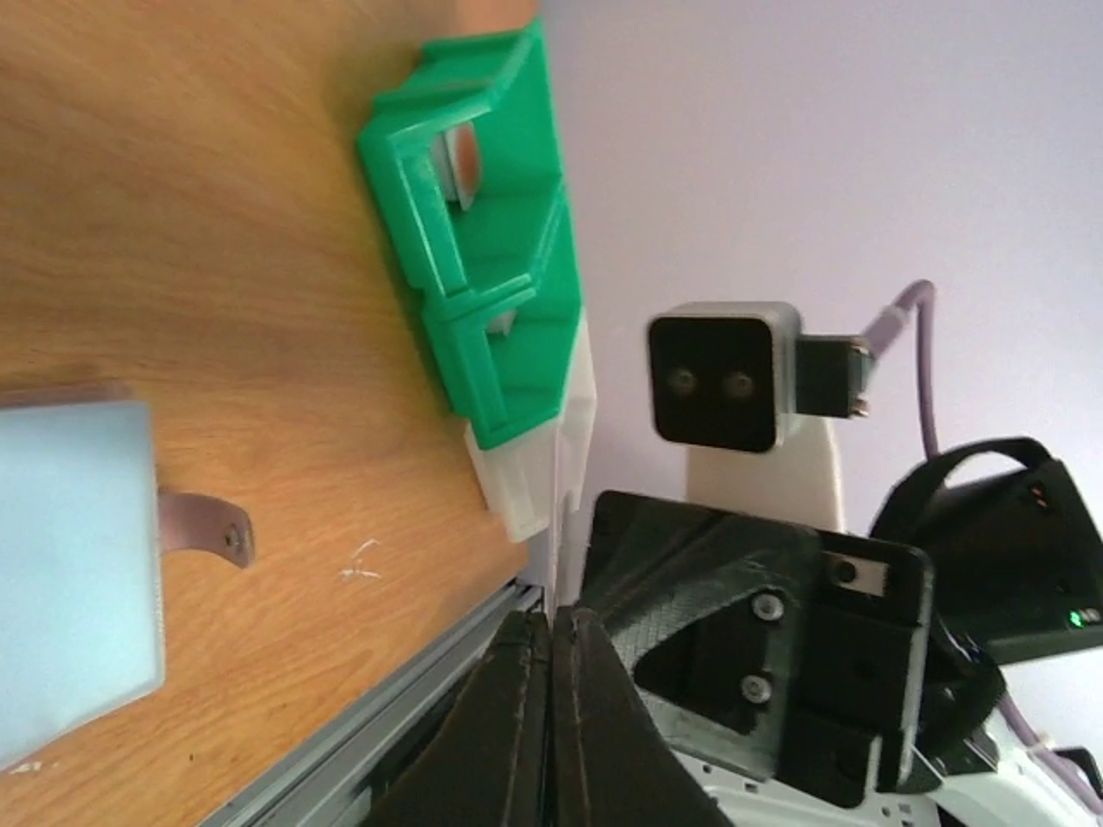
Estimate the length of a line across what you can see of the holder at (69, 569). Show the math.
Real span ≈ 9.3 cm
Edges: (127, 400), (127, 703)
Span in pixels = 703 − 400 = 303 px
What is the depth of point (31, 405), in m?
0.185
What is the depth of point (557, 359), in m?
0.548
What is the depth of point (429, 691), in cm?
47.6
